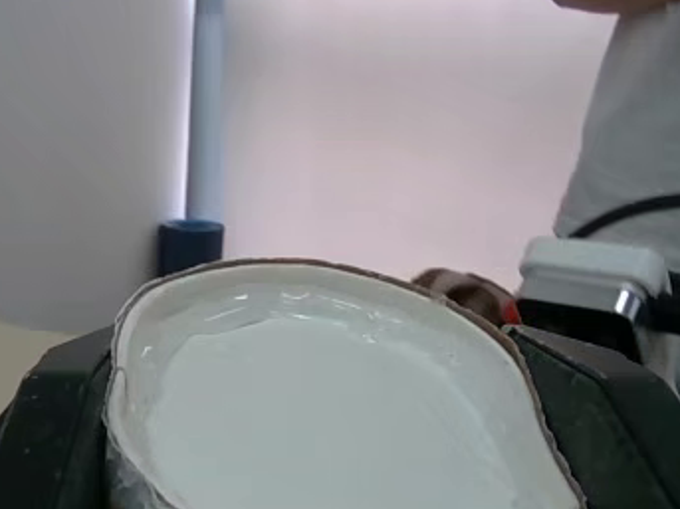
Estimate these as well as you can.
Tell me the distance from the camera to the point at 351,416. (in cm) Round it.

Approximately 9 centimetres.

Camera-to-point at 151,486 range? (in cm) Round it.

Approximately 7 centimetres.

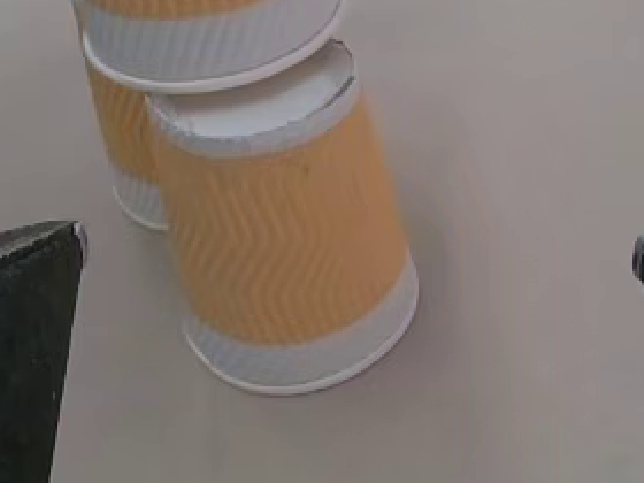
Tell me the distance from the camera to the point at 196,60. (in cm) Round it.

Approximately 20 centimetres.

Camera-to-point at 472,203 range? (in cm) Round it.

Approximately 29 centimetres.

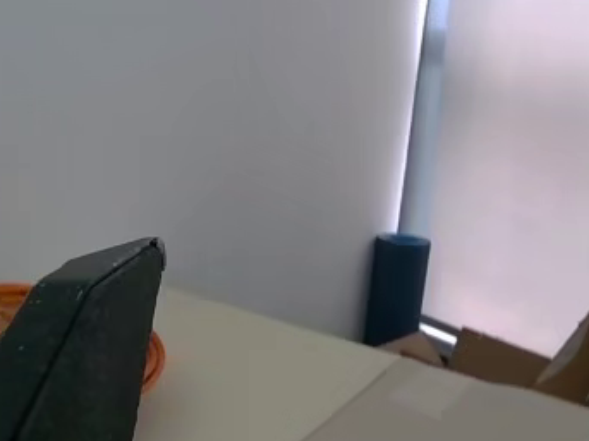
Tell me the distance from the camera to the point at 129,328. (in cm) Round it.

Approximately 9 centimetres.

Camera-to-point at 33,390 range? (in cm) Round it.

Approximately 6 centimetres.

